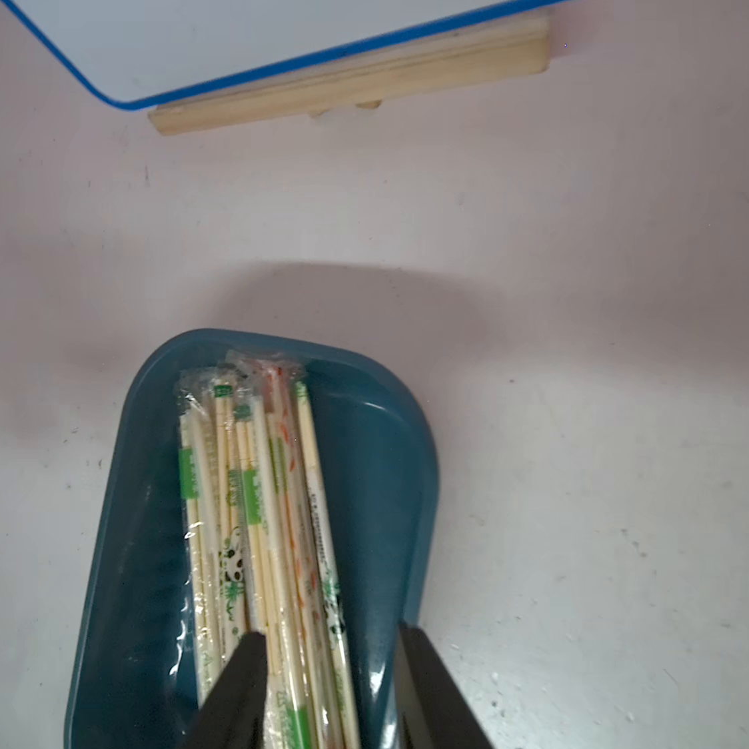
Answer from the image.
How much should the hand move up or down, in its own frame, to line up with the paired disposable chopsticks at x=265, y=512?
down by 70 mm
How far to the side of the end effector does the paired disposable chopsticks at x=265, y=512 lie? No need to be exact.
left by 41 mm
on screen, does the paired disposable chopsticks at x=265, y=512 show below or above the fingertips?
above
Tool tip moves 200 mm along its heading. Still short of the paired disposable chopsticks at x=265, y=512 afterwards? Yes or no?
no
